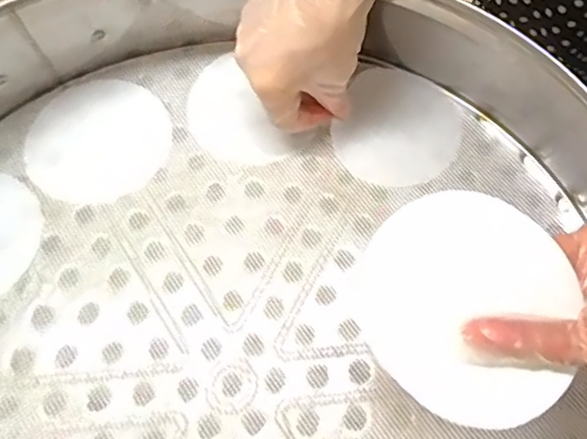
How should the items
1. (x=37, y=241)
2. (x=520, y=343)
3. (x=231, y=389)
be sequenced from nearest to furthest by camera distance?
(x=520, y=343), (x=231, y=389), (x=37, y=241)

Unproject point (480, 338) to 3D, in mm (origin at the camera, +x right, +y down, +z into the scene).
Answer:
(82, 50, 279)

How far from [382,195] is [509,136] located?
0.106 m

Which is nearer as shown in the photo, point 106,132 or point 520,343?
point 520,343

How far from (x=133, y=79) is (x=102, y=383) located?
21.3 cm

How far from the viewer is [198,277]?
1.448 feet

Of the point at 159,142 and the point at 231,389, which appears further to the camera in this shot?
the point at 159,142

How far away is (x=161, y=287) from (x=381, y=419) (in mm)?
161

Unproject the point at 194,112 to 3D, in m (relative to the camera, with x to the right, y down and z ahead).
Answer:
(-0.069, -0.079, 0.480)

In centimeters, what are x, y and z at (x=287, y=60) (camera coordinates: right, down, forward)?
(-0.3, -9.6, 38.4)

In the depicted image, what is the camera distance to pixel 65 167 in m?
0.476

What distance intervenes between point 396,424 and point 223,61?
0.914ft

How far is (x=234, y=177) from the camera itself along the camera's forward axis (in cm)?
46.2

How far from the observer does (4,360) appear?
432 millimetres

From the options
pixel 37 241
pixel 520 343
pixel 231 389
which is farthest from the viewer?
pixel 37 241

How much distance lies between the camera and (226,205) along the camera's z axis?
45.6cm

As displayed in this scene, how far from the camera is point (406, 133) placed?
0.460 metres

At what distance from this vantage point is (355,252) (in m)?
0.439

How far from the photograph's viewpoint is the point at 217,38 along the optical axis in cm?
50.5

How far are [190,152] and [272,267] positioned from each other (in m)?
0.105

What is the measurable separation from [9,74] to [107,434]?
243 millimetres

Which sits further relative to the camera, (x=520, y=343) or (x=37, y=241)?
(x=37, y=241)

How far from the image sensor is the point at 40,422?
41.6 cm
